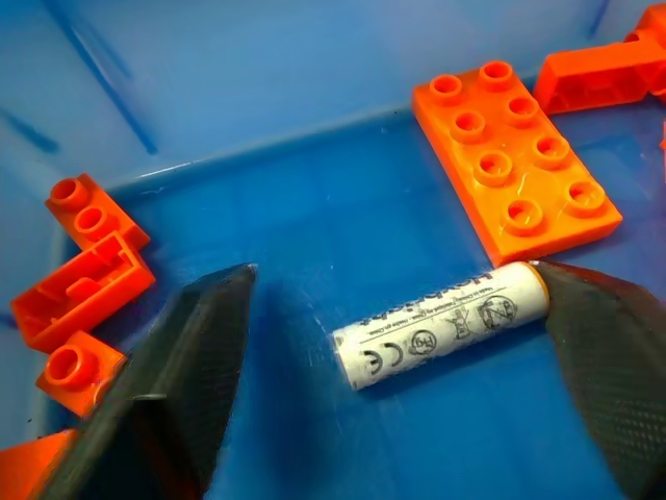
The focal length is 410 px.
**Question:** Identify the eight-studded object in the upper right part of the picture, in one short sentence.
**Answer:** It is an orange toy building brick.

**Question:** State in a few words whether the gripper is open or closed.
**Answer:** The gripper is open.

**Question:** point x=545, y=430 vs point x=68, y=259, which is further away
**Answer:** point x=68, y=259

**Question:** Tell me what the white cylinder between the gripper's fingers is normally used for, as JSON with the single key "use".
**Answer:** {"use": "powering small electronic devices"}

